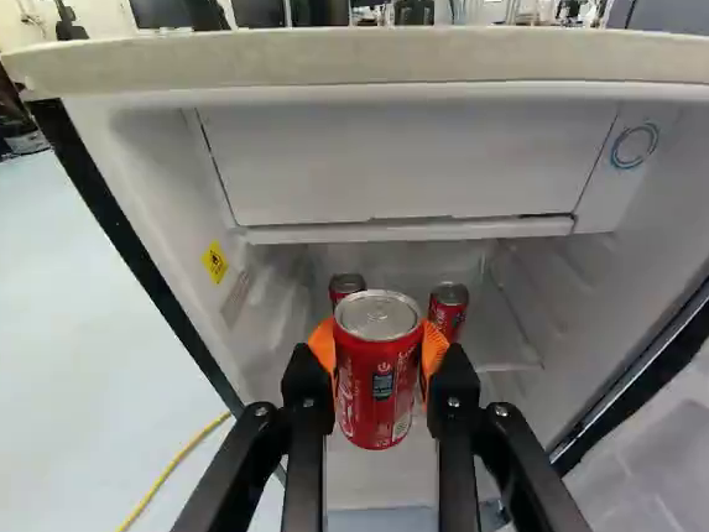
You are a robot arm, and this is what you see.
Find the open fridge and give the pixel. [394, 168]
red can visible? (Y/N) Y.
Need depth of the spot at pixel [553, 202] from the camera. 27.4 centimetres.
